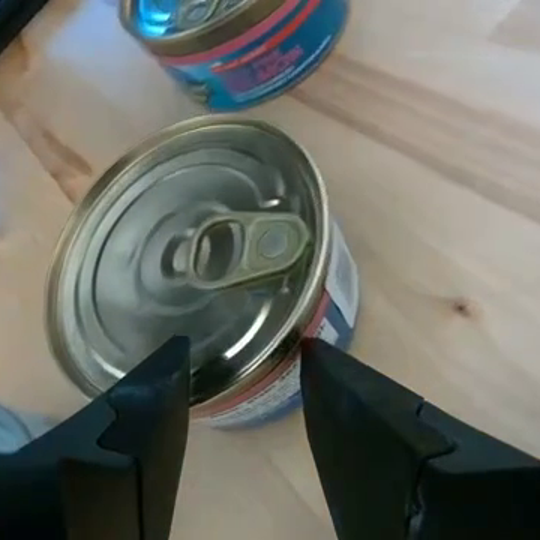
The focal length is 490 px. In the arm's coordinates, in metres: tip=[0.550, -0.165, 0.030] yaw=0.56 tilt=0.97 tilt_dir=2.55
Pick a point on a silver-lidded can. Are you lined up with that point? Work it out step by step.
Silver-lidded can: pixel (204, 257)
Where the gripper would land if lowered vertically: (248, 359)
Gap right in the image ≈ -0.007 m
Gap up in the image ≈ 0.025 m
Image right, in the arm's axes = (cos(yaw), sin(yaw)) = (cos(0.56), sin(0.56)) = (0.847, 0.531)
Image up, in the arm's axes = (-sin(yaw), cos(yaw)) = (-0.531, 0.847)
Move = gap right · image right + gap up · image up = -0.007 · (0.847, 0.531) + 0.025 · (-0.531, 0.847) = (-0.019, 0.017) m
Target = tip + move = (0.550, -0.165) + (-0.019, 0.017) = (0.531, -0.148) m
Distance to move = √((-0.019)² + 0.017²) = 0.025 m
Lined up (within 0.02 m)? 0.025 ≥ 0.02, so no
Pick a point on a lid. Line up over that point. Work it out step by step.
Lid: pixel (180, 27)
Where the gripper would land if lowered vertically: (248, 359)
Gap right in the image ≈ -0.015 m
Gap up in the image ≈ 0.118 m
Image right, in the arm's axes = (cos(yaw), sin(yaw)) = (cos(0.56), sin(0.56)) = (0.847, 0.531)
Image up, in the arm's axes = (-sin(yaw), cos(yaw)) = (-0.531, 0.847)
Move = gap right · image right + gap up · image up = -0.015 · (0.847, 0.531) + 0.118 · (-0.531, 0.847) = (-0.075, 0.092) m
Target = tip + move = (0.550, -0.165) + (-0.075, 0.092) = (0.475, -0.073) m
Distance to move = √((-0.075)² + 0.092²) = 0.119 m
Already lined up (within 0.02 m)? 0.119 ≥ 0.02, so no
